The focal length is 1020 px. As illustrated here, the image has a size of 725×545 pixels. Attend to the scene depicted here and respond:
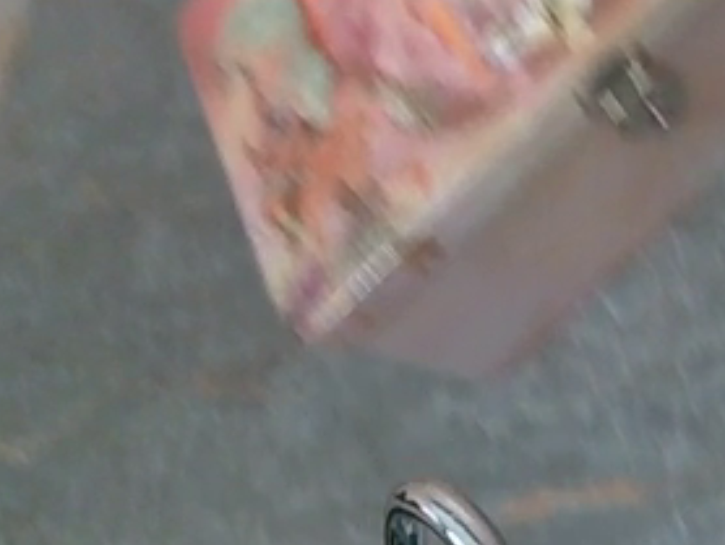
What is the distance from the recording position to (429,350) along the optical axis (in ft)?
1.078

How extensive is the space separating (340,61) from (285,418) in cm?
16.6

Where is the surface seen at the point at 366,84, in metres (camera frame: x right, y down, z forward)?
(0.002, -0.058, 0.318)

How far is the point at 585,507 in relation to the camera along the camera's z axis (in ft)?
1.043

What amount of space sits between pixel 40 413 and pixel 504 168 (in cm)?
38.2

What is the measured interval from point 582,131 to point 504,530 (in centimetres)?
14.0

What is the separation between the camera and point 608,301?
1.094 feet

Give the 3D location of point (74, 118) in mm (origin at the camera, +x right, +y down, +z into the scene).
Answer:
(-172, -94, 653)

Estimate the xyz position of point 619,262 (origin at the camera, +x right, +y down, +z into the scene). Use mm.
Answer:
(86, -3, 332)

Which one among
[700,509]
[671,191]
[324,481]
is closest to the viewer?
[700,509]

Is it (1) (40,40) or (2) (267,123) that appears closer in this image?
(2) (267,123)

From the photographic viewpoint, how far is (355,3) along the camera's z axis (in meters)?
0.334

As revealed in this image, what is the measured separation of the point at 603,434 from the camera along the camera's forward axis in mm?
320

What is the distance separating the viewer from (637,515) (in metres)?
0.304

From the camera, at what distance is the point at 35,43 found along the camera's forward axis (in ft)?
2.390

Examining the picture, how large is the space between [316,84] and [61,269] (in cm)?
31.7

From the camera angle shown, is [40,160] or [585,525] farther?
[40,160]

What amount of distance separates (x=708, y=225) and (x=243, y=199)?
0.498ft

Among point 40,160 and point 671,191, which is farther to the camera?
point 40,160

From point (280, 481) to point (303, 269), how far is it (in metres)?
0.143

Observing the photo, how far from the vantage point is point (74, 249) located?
605mm

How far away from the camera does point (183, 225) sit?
53.1cm

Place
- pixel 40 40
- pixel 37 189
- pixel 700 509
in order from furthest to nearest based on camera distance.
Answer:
1. pixel 40 40
2. pixel 37 189
3. pixel 700 509
